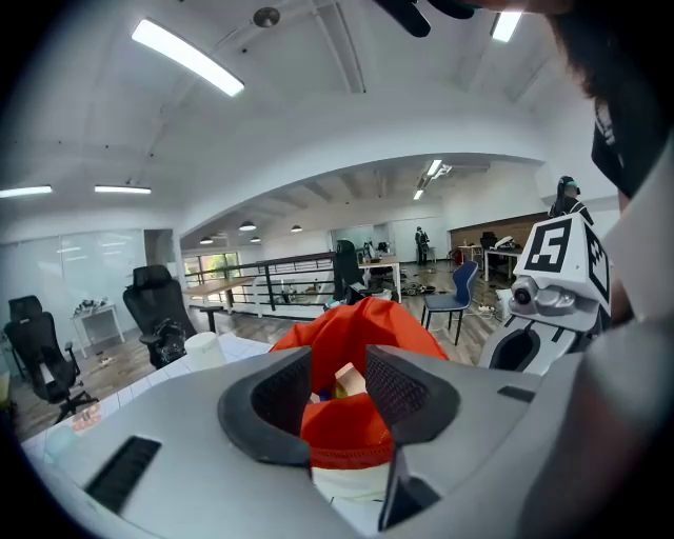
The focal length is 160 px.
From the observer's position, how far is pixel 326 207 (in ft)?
16.612

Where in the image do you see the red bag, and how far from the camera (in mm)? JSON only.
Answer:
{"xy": [362, 326], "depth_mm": 203}

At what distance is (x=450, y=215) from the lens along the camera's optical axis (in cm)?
478.2

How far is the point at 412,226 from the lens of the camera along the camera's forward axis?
5283 mm

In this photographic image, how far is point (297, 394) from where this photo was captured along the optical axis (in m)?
0.087

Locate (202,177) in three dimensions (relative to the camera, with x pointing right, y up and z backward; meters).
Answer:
(-2.974, 2.010, -2.559)

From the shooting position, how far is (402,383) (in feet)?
0.216

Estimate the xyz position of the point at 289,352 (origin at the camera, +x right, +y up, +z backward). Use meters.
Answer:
(-0.033, -0.055, -0.096)

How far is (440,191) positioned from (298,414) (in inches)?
257.28

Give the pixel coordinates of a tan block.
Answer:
(349, 378)

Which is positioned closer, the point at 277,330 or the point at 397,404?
the point at 397,404

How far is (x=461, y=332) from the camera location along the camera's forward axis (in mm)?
1707

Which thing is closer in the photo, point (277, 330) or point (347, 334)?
point (347, 334)

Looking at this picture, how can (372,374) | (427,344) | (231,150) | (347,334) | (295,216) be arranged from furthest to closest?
(295,216), (231,150), (347,334), (427,344), (372,374)

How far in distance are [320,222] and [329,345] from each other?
5.255 meters

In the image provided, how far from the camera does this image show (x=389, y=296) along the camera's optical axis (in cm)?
167.2

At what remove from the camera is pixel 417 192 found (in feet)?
15.282

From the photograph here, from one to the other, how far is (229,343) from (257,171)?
2.715m

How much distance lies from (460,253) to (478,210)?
1665 millimetres
